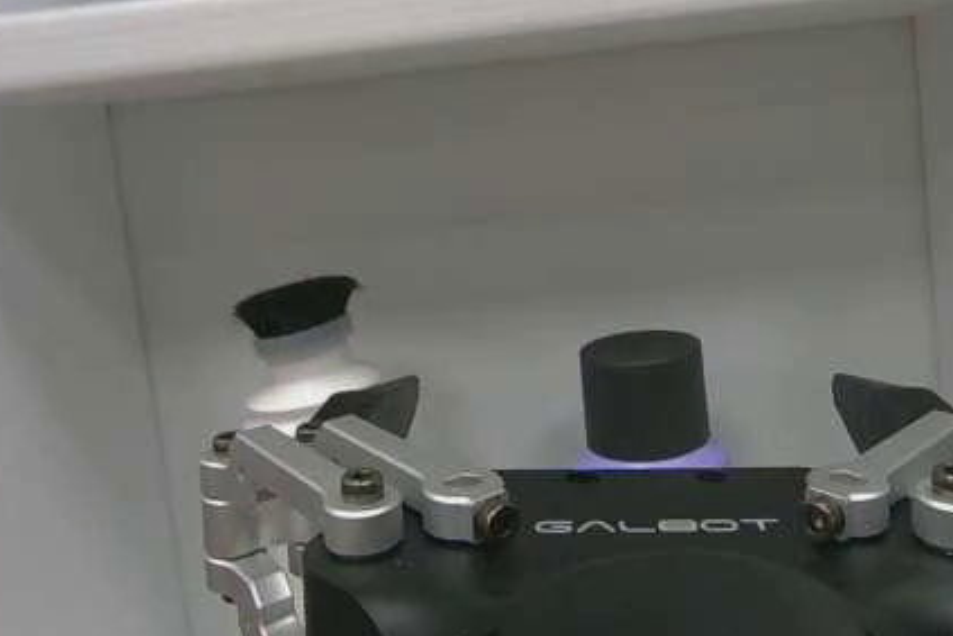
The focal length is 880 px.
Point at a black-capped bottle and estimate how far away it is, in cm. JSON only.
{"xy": [643, 392], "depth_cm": 22.5}
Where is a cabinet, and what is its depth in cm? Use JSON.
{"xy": [468, 1], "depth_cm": 19.3}
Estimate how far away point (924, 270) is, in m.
0.291
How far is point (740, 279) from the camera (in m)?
0.293
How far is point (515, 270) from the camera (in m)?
0.295
